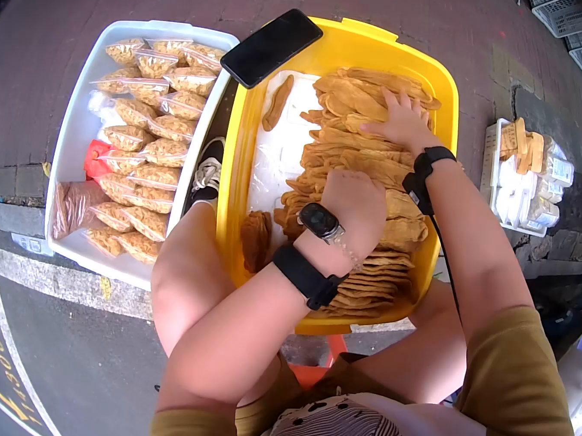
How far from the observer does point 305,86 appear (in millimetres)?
572

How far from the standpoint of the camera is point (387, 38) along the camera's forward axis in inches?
15.69

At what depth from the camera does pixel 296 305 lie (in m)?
0.21

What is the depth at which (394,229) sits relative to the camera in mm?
470

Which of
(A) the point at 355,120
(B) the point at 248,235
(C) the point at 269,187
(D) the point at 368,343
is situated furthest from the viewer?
(D) the point at 368,343

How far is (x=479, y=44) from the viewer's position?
0.70 metres

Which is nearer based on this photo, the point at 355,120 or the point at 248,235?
the point at 355,120

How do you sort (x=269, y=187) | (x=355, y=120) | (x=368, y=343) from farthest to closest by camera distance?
1. (x=368, y=343)
2. (x=269, y=187)
3. (x=355, y=120)

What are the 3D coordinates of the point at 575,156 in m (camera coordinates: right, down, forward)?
(1.643, -0.426, 0.830)

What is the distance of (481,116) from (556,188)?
419mm

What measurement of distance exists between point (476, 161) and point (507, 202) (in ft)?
0.64

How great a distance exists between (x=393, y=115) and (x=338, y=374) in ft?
1.59

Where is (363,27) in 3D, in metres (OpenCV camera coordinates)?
(0.118, -0.368, 0.394)

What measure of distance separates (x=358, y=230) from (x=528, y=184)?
873 millimetres

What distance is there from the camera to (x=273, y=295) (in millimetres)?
206

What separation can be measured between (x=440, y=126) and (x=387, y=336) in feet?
2.92

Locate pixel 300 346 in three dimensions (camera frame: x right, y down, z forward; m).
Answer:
(0.025, 0.505, 0.960)

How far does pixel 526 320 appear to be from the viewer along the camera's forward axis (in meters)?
0.14

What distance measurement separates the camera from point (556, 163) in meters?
0.54

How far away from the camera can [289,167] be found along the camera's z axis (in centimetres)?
60.0

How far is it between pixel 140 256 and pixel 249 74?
1.524 ft

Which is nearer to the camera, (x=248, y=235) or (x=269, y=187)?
(x=248, y=235)
